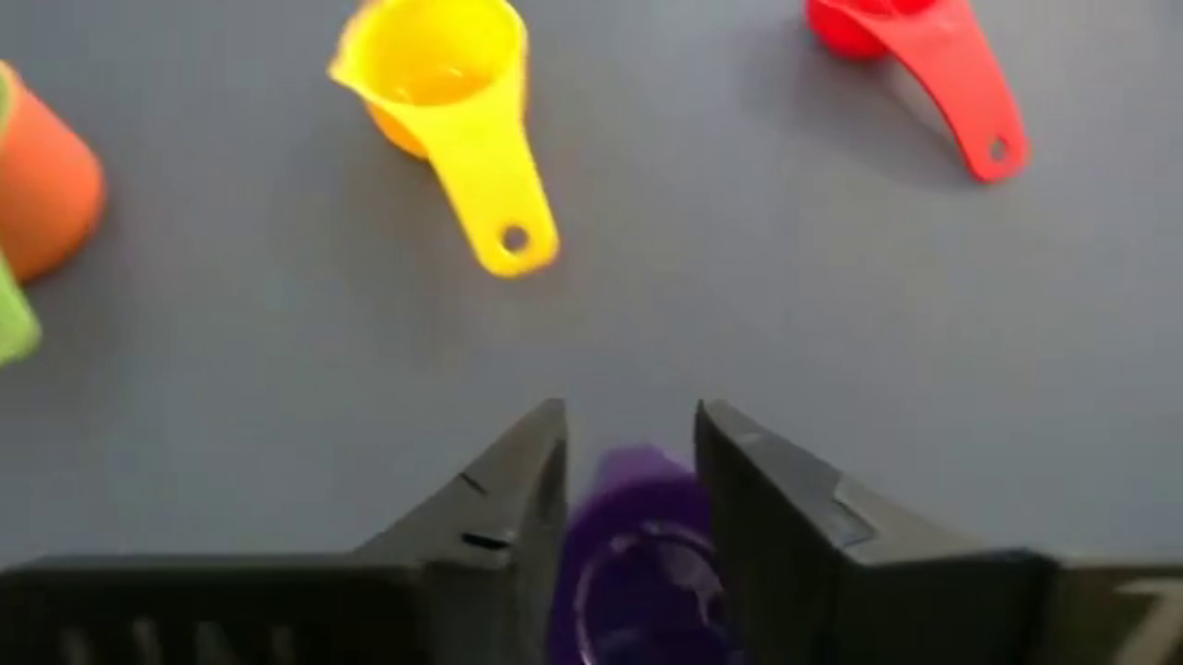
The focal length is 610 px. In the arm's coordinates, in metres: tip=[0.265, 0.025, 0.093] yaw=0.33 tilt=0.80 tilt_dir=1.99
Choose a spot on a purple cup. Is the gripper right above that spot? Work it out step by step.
Purple cup: at (636, 553)
Where the gripper would land: (646, 521)
Offset right in the image ≈ -0.004 m
Offset up in the image ≈ -0.011 m
Image right, in the arm's axes = (cos(yaw), sin(yaw)) = (cos(0.33), sin(0.33)) = (0.946, 0.324)
Image up, in the arm's axes = (-sin(yaw), cos(yaw)) = (-0.324, 0.946)
Move = offset right * image right + offset up * image up = -0.004 * (0.946, 0.324) + (-0.011) * (-0.324, 0.946) = (0.000, -0.012) m
Goal = tip + move = (0.265, 0.025) + (0.000, -0.012) = (0.265, 0.013) m
Length of the move = sqrt(0.000^2 + (-0.012)^2) = 0.012 m
Lined up (within 0.02 m)? 0.012 < 0.02, so yes
